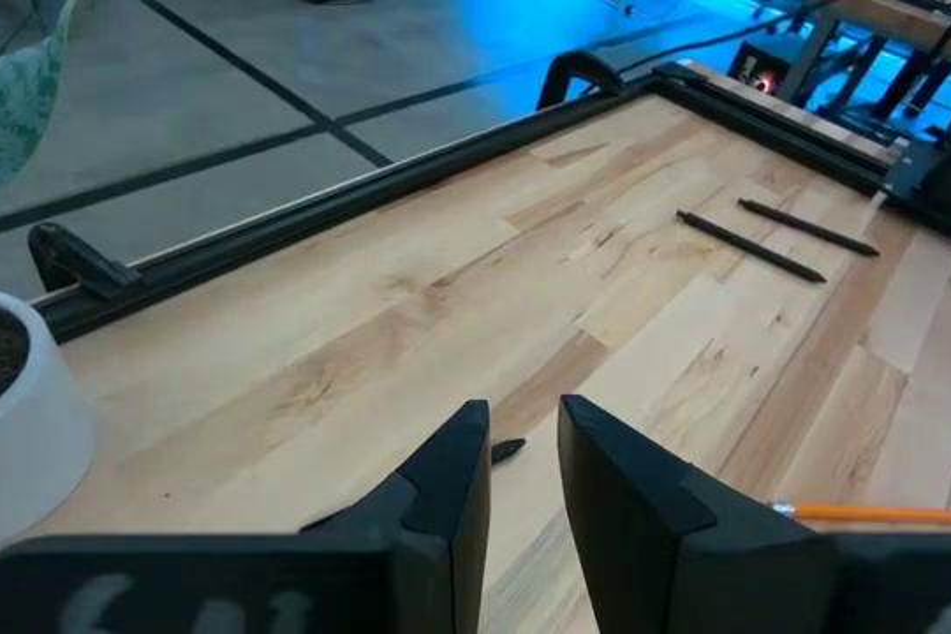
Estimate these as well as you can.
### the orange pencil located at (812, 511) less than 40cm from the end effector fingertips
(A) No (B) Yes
B

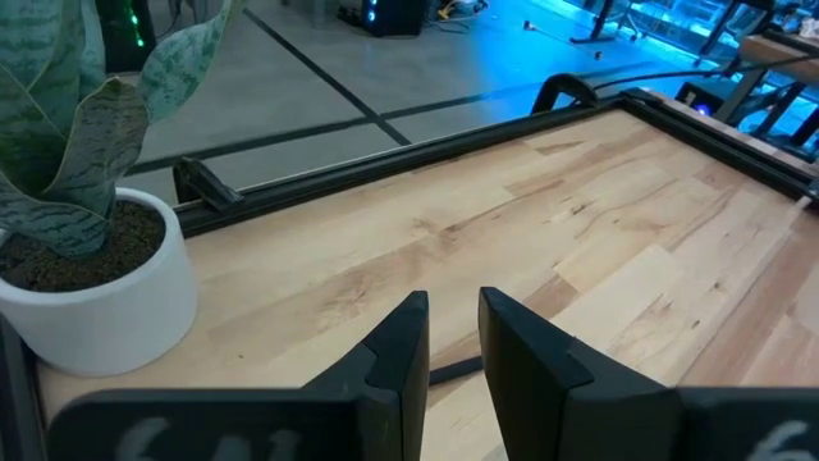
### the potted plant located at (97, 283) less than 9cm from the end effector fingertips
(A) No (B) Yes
A

